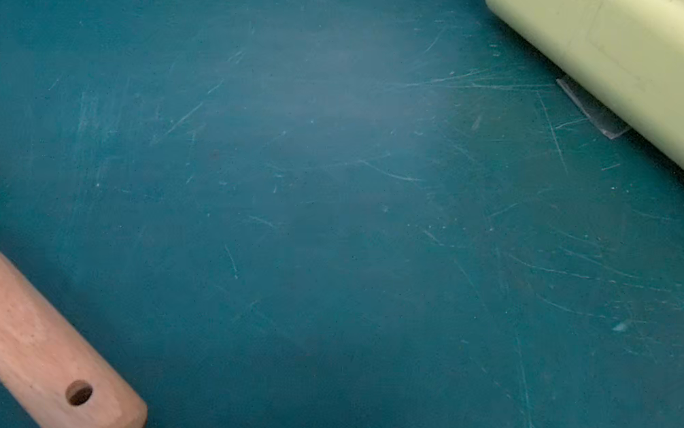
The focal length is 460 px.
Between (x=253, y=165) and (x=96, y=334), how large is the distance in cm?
8.8

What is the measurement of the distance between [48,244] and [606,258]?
9.04 inches

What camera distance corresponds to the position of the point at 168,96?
0.742ft

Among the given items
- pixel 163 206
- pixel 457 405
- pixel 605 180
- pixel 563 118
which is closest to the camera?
pixel 457 405

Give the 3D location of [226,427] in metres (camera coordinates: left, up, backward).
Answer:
(0.037, -0.064, -0.152)

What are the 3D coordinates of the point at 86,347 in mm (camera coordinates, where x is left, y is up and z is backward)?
(80, -38, -143)

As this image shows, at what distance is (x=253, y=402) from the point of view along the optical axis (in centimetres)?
15.7

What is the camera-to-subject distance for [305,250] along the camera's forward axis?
7.41 inches

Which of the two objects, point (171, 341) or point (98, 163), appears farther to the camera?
point (98, 163)

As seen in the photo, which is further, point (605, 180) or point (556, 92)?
point (556, 92)

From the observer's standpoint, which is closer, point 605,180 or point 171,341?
point 171,341

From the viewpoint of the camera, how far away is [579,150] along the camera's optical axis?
0.231 m

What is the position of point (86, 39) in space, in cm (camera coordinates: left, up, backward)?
(14.2, 9.1, -24.3)

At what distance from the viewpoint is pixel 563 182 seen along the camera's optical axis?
22.0 cm

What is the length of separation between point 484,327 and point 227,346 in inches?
3.78

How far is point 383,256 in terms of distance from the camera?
190mm

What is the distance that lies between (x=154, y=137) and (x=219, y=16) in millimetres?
95

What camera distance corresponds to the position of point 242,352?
16.5 cm

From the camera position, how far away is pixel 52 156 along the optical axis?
0.659 ft

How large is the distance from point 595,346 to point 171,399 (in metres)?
0.155

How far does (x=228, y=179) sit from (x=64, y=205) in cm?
6.8

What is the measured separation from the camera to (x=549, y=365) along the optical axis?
17.4 cm

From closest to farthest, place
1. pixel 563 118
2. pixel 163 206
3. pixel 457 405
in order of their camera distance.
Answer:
pixel 457 405, pixel 163 206, pixel 563 118
